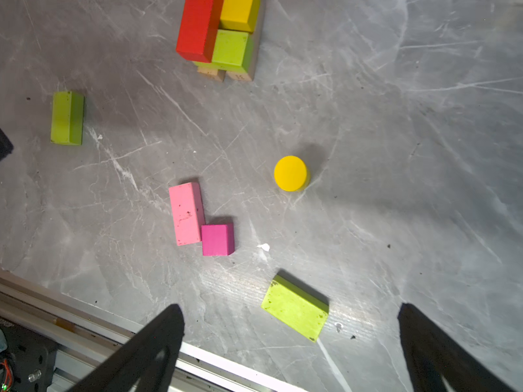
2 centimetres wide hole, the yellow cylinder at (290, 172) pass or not No.
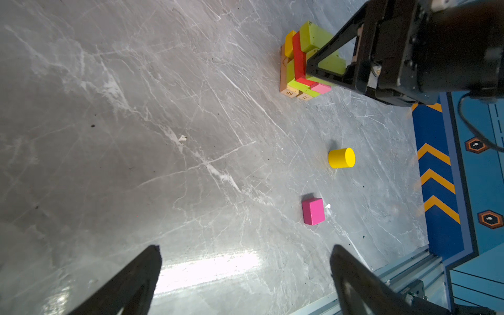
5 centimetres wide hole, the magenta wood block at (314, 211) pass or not Yes.
